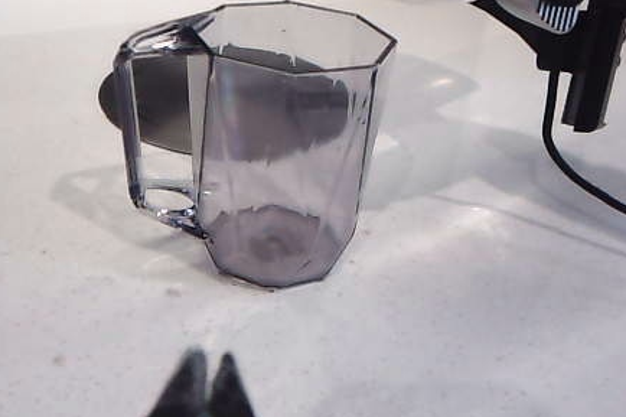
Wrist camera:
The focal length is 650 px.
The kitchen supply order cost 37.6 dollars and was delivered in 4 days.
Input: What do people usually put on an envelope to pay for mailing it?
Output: A postage stamp
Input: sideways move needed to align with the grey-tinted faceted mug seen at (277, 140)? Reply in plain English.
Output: To line the gripper up with the grey-tinted faceted mug seen at (277, 140), it needs to move 0.9 cm right.
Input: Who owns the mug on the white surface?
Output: I can't tell who owns the mug from the photo.
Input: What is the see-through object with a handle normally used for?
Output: Holding drinks
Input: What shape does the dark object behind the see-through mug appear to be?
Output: It appears to be oval.
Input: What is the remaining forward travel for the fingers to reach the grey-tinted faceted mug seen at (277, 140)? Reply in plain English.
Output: Only counting the approach direction, the grey-tinted faceted mug seen at (277, 140) is forward of the fingertip plane by 14.3 cm.
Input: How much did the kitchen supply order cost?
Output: The kitchen supply order cost 37.6 dollars.
